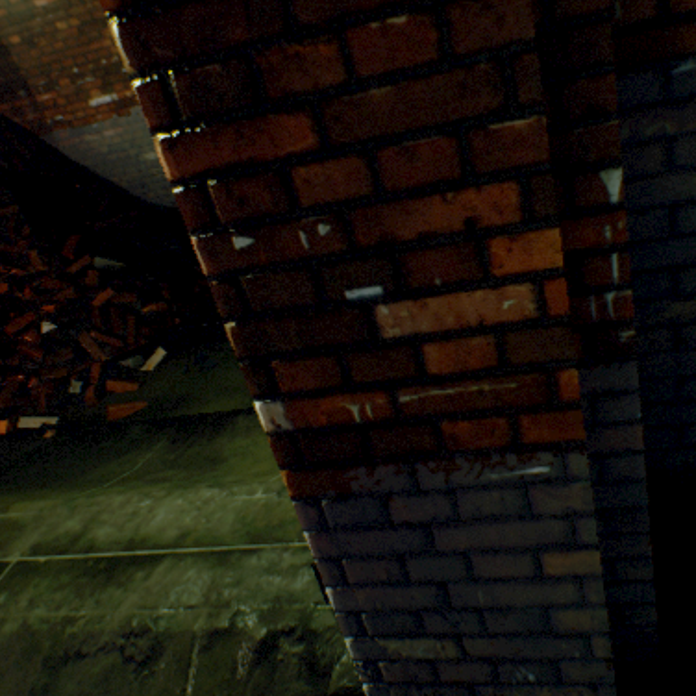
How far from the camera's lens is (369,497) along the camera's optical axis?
136cm

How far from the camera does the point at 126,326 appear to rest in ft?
21.4

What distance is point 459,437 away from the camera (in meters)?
1.22

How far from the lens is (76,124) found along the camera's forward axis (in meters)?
7.09

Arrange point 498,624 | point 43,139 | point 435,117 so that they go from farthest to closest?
point 43,139 → point 498,624 → point 435,117

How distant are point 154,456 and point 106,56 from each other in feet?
15.6

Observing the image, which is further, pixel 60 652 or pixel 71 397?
pixel 71 397

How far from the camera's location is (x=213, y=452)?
4.22m

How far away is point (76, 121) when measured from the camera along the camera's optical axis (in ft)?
23.2

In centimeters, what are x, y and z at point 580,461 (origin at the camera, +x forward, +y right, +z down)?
(120, 47, 22)

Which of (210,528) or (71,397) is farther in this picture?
(71,397)

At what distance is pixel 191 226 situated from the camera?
3.60 ft

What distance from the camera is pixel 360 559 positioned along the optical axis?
1.47 m

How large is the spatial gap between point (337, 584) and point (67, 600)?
200 cm

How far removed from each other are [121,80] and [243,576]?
6.02 m

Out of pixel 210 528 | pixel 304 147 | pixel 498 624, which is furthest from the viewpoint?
pixel 210 528

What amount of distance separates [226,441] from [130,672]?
6.02 feet

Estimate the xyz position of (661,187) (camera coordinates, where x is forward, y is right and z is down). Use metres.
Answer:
(1.48, 0.83, -0.43)

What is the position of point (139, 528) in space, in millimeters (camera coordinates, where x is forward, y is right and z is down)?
(3270, -1066, 912)

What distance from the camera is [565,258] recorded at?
1.27 m

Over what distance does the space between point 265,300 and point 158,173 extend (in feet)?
22.2

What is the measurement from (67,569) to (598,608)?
2666 millimetres

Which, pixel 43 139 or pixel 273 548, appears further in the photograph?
pixel 43 139
